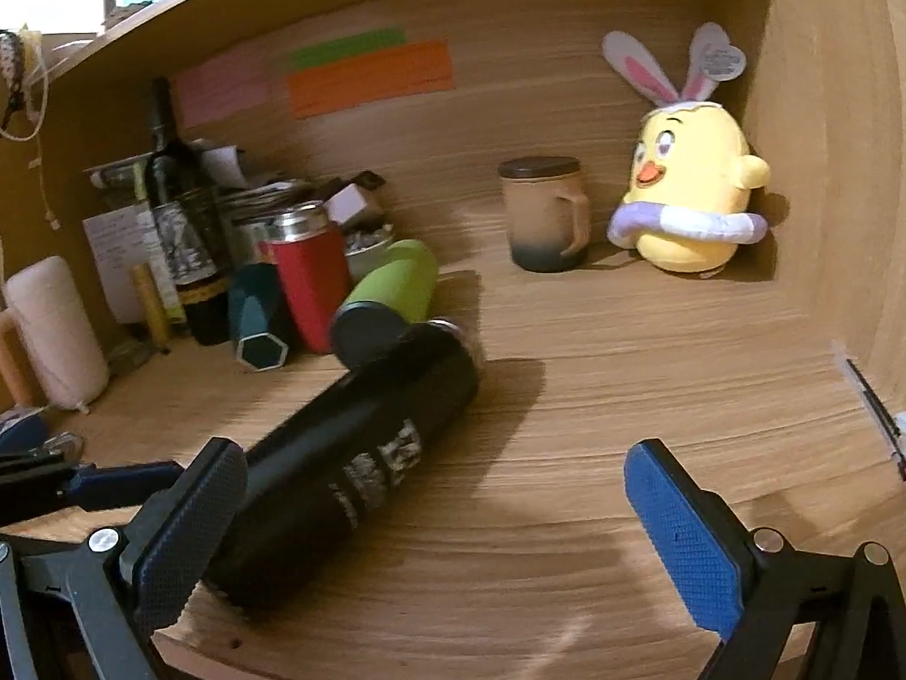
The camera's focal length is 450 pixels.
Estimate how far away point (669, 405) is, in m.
0.26
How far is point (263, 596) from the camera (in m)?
0.15
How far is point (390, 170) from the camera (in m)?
0.54
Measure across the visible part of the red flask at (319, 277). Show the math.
Physical size ≈ 5.8 cm
Edge pixels: (283, 288), (347, 269)
Apparent size = √((347 − 283)² + (288 − 269)²) = 67 px
